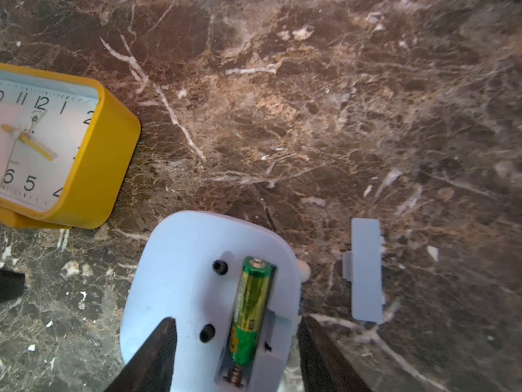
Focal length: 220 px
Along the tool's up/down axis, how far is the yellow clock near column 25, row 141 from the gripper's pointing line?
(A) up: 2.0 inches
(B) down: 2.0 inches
A
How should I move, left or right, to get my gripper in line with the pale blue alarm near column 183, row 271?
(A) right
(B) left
B
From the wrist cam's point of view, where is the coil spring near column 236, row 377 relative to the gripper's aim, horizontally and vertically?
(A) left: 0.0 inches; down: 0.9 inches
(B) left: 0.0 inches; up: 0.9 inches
A
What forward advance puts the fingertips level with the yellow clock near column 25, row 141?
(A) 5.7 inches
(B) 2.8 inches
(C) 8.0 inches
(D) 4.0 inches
D
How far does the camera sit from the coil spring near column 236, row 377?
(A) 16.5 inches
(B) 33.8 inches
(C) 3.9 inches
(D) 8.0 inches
C
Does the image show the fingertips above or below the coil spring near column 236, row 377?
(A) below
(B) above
B
